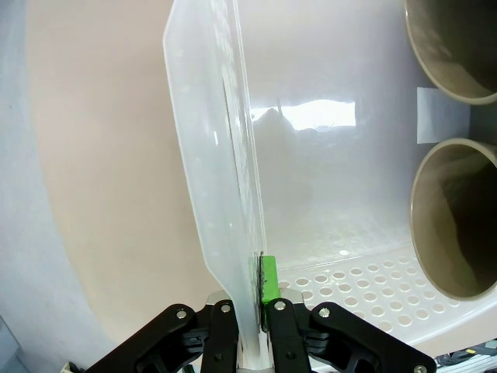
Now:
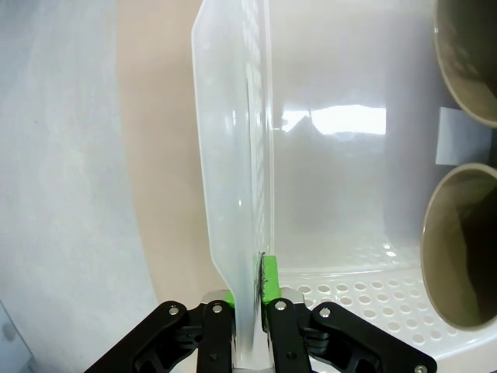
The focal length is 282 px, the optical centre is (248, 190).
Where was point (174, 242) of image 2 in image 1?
[62, 187]
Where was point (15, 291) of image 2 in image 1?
out of view
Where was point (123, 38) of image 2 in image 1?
[27, 32]
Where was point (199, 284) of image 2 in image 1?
[84, 224]
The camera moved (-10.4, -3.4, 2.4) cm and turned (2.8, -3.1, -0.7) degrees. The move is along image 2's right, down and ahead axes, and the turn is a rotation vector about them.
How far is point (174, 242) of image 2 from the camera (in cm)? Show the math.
In image 1: (62, 187)
Lens distortion: too large to triangulate
Depth by eye ≈ 20.9 cm
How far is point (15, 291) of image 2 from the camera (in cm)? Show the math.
In image 1: out of view, so can't triangulate
Depth by eye ≈ 156.6 cm
